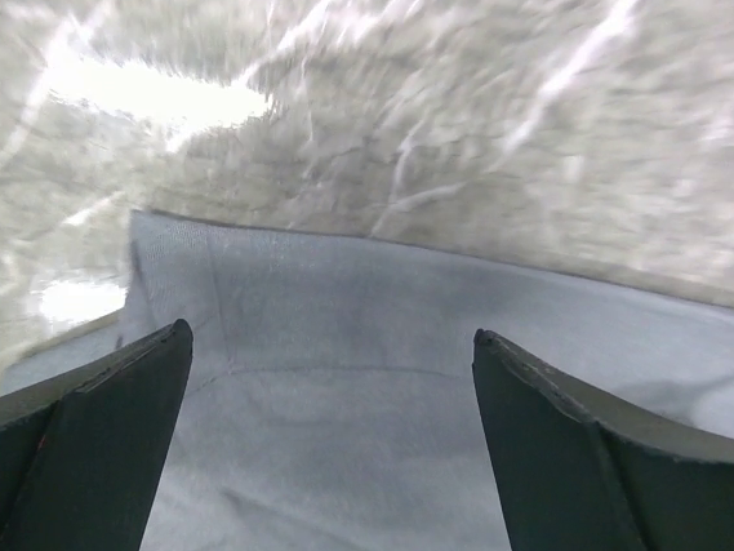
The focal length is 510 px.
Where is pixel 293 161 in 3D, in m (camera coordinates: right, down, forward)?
(-0.027, -0.042, 0.185)

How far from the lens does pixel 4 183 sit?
0.551 ft

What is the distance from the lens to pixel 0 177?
16.7 centimetres

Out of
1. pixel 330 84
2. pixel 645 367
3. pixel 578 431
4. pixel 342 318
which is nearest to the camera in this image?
pixel 578 431

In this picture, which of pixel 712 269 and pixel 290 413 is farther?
pixel 712 269

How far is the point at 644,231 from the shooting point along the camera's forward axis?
22.1cm

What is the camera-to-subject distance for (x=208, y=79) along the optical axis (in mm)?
173

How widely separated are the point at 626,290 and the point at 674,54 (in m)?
0.10

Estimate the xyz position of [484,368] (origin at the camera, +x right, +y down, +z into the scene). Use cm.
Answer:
(3.2, 2.6, 14.0)

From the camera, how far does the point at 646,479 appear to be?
6.3 cm

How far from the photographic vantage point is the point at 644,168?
8.41 inches

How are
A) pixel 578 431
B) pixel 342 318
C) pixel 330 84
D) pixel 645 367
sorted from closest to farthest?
pixel 578 431
pixel 330 84
pixel 342 318
pixel 645 367

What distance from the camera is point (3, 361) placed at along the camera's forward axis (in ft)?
0.60

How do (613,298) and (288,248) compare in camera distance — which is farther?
(613,298)

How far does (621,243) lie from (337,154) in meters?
0.13

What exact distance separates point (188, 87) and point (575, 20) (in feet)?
0.48

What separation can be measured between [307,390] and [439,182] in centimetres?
9.9

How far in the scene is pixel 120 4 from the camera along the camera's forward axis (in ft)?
0.53

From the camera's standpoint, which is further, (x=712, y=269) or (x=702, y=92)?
(x=712, y=269)

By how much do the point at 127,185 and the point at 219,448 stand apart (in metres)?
0.11

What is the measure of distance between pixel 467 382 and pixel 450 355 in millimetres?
16

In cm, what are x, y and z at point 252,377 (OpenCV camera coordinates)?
(-4.7, 4.1, 20.2)

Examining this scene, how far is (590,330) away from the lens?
0.732 feet
